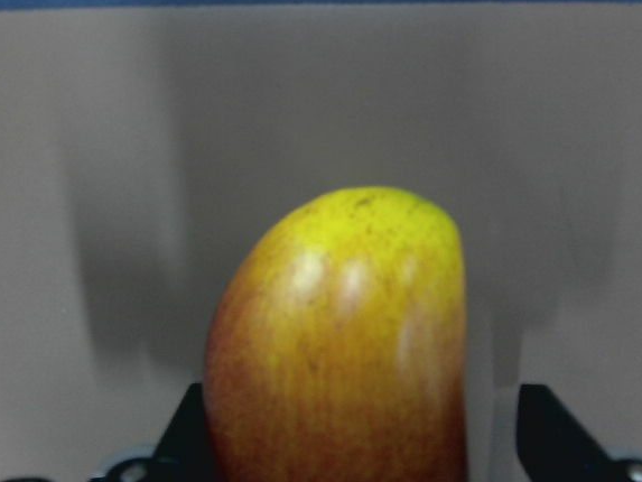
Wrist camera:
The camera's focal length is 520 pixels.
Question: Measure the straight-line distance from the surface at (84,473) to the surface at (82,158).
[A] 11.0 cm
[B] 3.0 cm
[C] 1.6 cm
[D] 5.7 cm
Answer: [A] 11.0 cm

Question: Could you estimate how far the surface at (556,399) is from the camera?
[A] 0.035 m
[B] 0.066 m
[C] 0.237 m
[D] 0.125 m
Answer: [D] 0.125 m

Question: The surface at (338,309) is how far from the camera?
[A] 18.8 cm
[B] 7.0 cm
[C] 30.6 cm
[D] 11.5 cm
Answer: [D] 11.5 cm

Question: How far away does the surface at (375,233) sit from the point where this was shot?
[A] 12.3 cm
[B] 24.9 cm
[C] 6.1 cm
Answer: [A] 12.3 cm

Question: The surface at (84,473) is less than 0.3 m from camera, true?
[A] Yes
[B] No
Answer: [A] Yes

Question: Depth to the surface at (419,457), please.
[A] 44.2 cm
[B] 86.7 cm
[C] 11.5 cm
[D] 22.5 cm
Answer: [C] 11.5 cm

